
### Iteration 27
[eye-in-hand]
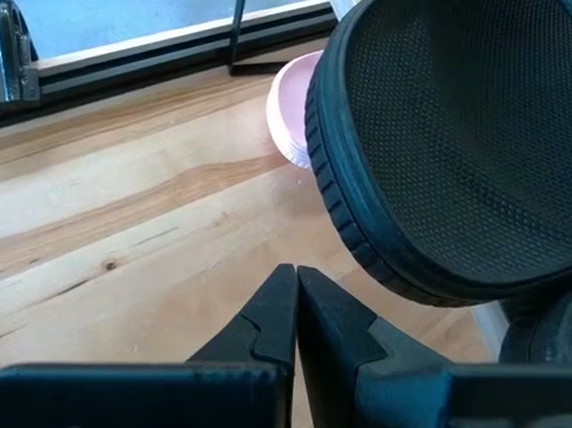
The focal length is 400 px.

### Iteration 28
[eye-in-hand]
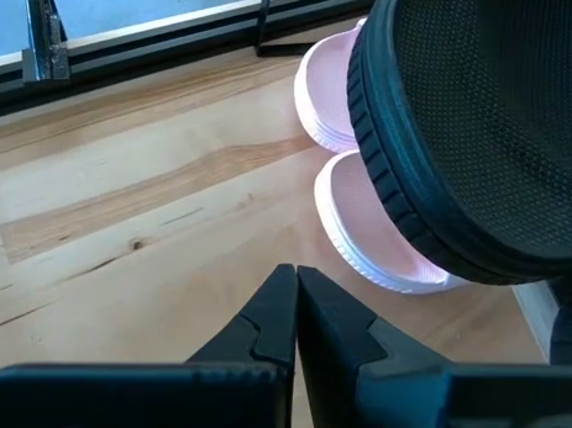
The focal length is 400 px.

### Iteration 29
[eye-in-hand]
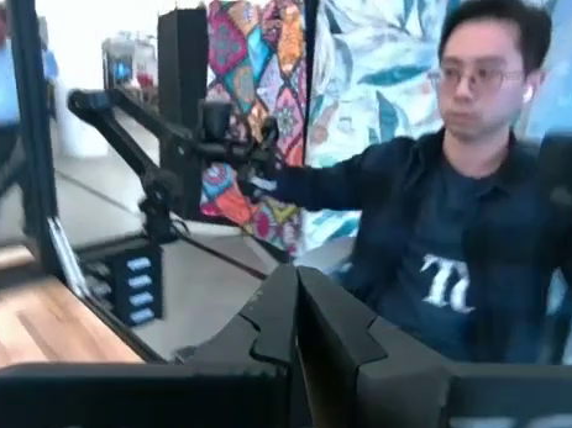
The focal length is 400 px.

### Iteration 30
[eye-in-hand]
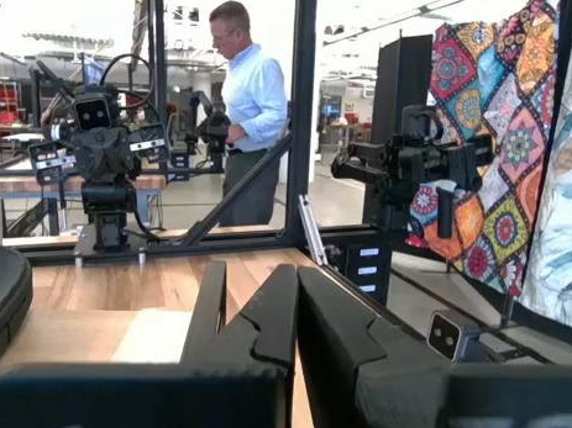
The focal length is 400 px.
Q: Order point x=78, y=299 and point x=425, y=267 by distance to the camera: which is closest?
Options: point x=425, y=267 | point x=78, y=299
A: point x=78, y=299
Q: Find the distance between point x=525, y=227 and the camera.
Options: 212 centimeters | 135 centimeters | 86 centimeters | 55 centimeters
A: 212 centimeters
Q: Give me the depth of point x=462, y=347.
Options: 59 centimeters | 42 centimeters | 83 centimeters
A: 42 centimeters
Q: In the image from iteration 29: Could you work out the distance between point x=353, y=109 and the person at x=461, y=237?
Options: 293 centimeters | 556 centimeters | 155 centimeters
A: 155 centimeters
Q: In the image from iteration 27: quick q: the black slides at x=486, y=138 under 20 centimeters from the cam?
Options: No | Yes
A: Yes
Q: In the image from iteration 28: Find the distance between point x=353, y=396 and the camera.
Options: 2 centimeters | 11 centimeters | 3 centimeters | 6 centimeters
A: 6 centimeters
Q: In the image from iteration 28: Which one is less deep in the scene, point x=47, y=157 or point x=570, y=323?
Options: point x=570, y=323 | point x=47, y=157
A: point x=570, y=323
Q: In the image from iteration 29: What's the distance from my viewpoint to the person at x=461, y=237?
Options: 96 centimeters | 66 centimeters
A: 66 centimeters
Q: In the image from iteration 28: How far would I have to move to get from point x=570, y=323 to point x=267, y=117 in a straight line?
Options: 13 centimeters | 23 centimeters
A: 23 centimeters
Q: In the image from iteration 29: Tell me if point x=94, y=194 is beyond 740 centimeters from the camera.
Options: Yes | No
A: No
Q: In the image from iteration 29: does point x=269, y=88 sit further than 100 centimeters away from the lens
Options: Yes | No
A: Yes
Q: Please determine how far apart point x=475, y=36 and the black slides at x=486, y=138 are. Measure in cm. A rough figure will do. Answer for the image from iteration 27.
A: 3 centimeters
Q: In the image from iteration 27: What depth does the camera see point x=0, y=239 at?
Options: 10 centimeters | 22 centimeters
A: 22 centimeters
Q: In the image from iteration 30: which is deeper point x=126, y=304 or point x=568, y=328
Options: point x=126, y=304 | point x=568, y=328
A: point x=568, y=328
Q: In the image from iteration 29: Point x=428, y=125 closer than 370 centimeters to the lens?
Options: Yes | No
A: Yes
